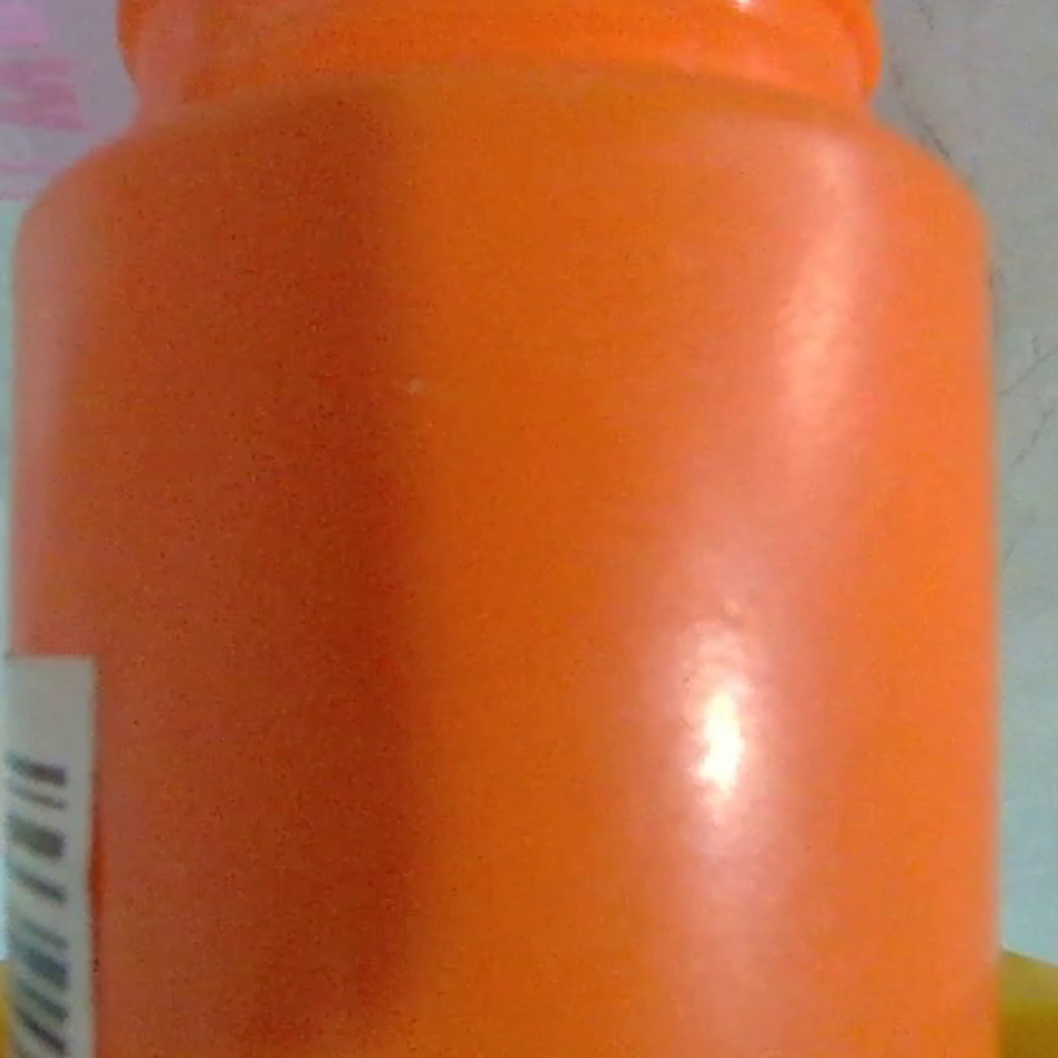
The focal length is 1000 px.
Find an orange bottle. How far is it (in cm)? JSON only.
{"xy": [503, 604], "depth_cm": 4.5}
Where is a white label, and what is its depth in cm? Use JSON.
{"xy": [49, 688], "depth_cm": 5.3}
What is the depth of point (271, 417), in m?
0.046
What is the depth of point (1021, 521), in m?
0.109
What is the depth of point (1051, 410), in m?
0.098
